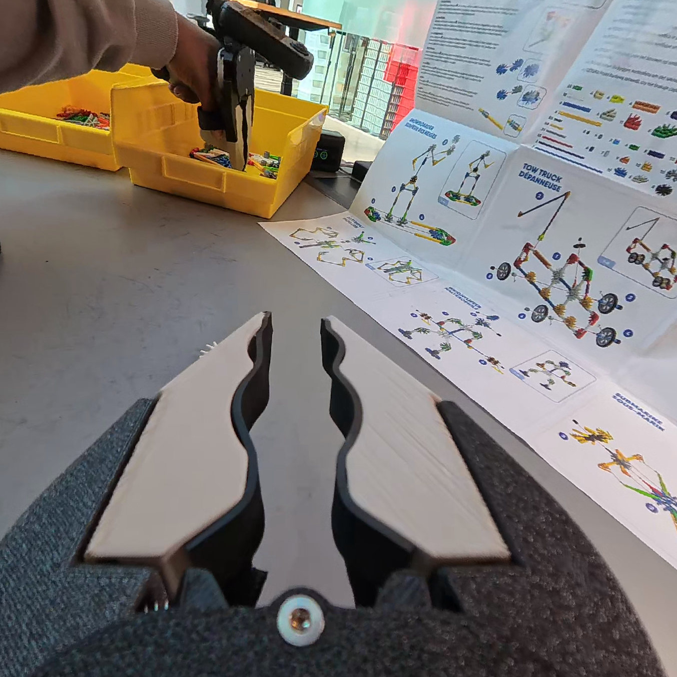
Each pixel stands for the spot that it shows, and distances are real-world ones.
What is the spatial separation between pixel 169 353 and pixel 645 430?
0.369 metres

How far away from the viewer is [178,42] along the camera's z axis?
1.517 feet

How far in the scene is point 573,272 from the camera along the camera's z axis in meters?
0.406

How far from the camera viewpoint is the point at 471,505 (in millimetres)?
72

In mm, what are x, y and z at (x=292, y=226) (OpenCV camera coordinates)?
(-63, -139, 516)

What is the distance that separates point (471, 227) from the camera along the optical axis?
461 mm

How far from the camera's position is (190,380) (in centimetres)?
9.8

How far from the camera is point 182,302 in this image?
1.078 feet

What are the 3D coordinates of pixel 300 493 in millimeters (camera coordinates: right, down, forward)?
(-23, 85, 214)

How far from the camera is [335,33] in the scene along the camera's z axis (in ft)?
16.653

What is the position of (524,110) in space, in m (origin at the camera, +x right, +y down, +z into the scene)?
(0.167, -0.209, 0.409)

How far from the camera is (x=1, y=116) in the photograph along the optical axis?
0.469 m

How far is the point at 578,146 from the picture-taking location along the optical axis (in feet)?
1.257
